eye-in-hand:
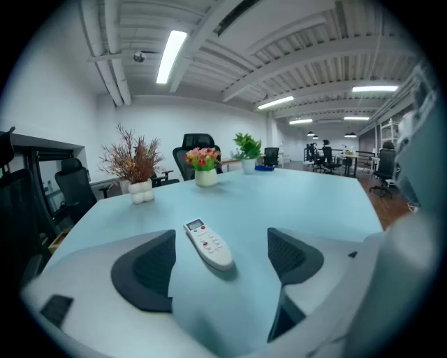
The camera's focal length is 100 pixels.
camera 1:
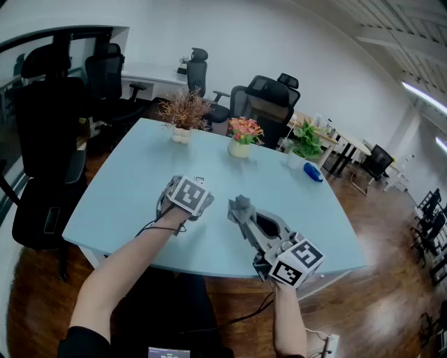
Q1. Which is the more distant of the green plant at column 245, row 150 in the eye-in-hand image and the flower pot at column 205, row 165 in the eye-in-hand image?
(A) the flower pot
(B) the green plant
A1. B

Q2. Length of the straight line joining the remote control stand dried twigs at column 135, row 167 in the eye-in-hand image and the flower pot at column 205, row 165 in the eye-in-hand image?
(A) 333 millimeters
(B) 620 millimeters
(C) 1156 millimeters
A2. A

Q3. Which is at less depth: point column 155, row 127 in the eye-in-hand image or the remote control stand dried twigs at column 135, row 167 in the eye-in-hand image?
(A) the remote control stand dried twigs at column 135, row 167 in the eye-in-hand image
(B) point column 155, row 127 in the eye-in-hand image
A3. A

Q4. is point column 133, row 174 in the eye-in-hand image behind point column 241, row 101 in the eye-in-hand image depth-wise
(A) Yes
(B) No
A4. B

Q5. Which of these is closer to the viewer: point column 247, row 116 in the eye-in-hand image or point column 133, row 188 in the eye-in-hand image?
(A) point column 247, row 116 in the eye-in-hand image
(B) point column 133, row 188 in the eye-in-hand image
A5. B

